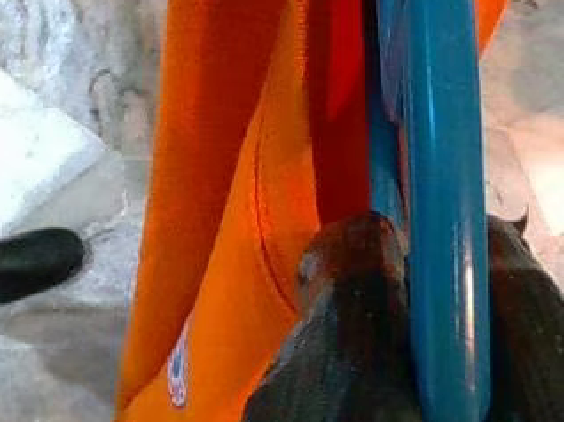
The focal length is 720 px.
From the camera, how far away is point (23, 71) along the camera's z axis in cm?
91.4

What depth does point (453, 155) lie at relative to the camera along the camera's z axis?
0.064 meters

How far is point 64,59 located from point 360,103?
2.873ft

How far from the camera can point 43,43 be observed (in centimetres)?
93.5

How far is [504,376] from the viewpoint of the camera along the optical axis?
0.062m

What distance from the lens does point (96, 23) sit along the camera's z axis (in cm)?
95.5

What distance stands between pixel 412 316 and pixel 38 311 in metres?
0.776

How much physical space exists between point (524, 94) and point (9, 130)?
66.7 cm

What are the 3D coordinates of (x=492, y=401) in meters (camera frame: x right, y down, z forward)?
(0.018, 0.017, 0.061)

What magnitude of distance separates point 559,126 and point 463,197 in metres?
0.992

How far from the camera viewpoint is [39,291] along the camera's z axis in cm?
79.2

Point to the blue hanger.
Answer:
[440,254]

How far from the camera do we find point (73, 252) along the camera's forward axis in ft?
2.637

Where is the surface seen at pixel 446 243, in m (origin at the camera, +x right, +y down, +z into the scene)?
(0.015, 0.003, 0.063)

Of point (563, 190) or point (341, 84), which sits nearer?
point (341, 84)

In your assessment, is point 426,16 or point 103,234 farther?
point 103,234

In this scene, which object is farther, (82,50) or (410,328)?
(82,50)

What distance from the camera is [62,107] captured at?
0.898 meters
